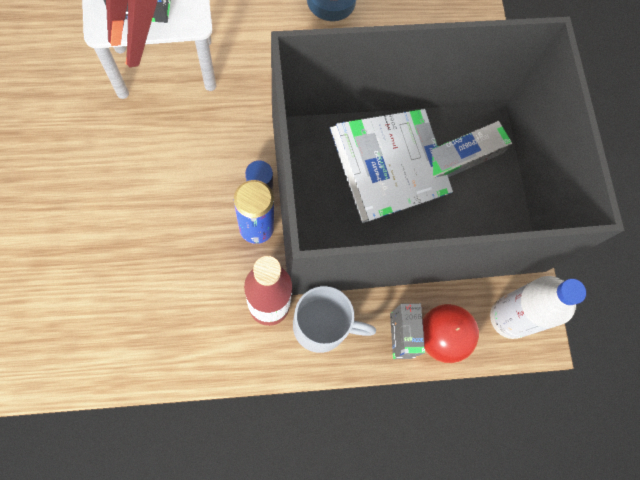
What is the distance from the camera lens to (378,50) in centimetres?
81.9

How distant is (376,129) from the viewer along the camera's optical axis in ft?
2.825

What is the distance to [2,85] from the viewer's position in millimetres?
958

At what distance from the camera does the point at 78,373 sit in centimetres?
84.5

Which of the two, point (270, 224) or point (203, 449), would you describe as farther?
point (203, 449)

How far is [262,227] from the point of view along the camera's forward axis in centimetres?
83.9

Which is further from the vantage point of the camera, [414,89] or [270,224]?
[414,89]

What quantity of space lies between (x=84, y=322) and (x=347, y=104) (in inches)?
20.28

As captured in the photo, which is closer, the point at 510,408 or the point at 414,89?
the point at 414,89

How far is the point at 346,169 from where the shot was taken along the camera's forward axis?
822mm

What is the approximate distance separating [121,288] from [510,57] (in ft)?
2.160

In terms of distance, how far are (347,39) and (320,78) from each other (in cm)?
9.7

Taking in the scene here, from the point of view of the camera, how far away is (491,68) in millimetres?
897

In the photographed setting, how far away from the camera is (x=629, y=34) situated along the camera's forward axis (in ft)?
6.666

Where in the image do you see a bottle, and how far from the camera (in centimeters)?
[536, 306], 76.3 centimeters

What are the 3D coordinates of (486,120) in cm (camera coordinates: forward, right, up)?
(99.8, 27.6, 19.8)

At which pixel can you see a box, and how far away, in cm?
(407, 331), 80.8 cm

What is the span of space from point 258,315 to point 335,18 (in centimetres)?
53.4

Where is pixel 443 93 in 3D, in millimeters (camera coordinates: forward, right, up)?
(955, 196, 232)
